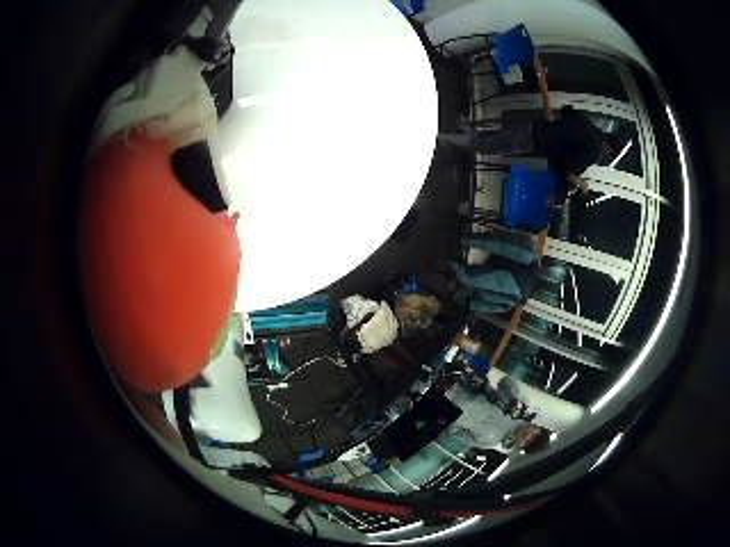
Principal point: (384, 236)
nearer the camera, pixel column 425, row 115 or pixel column 468, row 281: pixel column 425, row 115
line length pixel column 432, row 192 to pixel column 350, row 331 (meters): 1.47
est. distance pixel column 468, row 281 to pixel column 343, row 297 (meters): 0.99
